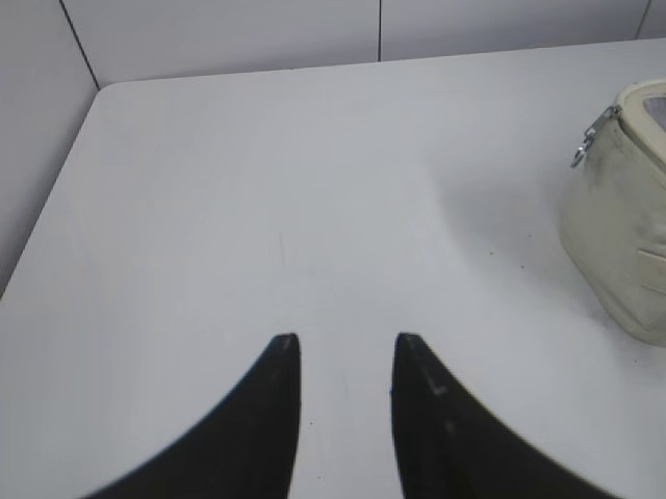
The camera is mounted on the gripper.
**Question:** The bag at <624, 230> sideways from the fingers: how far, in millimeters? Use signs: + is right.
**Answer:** +201

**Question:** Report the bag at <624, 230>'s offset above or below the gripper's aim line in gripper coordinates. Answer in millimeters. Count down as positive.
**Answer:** +56

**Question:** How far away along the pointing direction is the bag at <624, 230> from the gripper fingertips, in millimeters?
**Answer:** 239

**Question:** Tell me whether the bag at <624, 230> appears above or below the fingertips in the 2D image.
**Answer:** above

